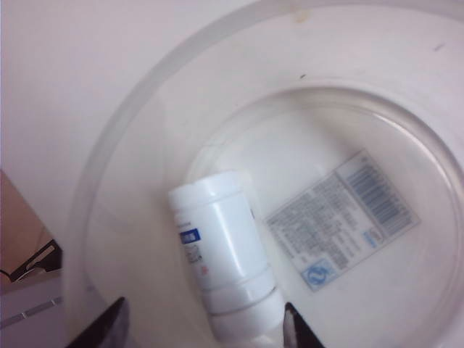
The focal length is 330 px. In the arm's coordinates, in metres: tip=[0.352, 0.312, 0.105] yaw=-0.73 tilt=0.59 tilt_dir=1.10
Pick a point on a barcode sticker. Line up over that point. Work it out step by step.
Barcode sticker: pixel (344, 219)
Spot straight below the gripper: (229, 270)
Error right in the image: about 0.047 m
Error up in the image: about 0.018 m
Image right, in the arm's axes = (cos(yaw), sin(yaw)) = (cos(-0.73), sin(-0.73)) = (0.745, -0.667)
Image up, in the arm's axes = (-sin(yaw), cos(yaw)) = (0.667, 0.745)
Move = error right * image right + error up * image up = 0.047 * (0.745, -0.667) + 0.018 * (0.667, 0.745) = (0.047, -0.018) m
Goal = tip + move = (0.352, 0.312) + (0.047, -0.018) = (0.399, 0.294) m
Distance to move = sqrt(0.047^2 + (-0.018)^2) = 0.050 m
Lined up before moving (within 0.02 m)? 0.050 >= 0.02, so no
